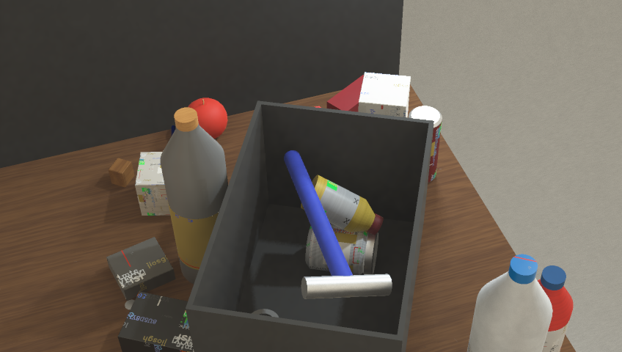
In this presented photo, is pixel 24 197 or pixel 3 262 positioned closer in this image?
pixel 3 262

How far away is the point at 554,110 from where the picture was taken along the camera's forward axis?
110.17 inches

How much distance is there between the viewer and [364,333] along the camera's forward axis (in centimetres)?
107.0

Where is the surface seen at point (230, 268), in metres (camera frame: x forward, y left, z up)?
(1.285, 0.112, -0.128)

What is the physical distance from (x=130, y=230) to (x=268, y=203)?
0.741ft

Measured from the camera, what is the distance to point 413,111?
4.796 feet

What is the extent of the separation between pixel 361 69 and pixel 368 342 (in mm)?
790

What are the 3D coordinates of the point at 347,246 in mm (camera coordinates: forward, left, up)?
(1356, -53, -104)

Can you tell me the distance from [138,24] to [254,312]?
53.1cm

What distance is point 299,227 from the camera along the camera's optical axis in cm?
147.1

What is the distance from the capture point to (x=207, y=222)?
50.96 inches

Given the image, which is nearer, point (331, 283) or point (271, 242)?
point (331, 283)

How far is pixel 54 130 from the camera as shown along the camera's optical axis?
64.17 inches

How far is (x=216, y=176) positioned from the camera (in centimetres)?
124.6

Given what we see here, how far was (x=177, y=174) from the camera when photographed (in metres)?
1.230

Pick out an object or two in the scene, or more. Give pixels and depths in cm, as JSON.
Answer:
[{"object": "bottle", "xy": [193, 188], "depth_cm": 124.0}, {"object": "box", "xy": [141, 268], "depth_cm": 139.0}]

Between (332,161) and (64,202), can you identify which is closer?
(332,161)

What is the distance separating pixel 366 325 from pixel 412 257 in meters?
0.228
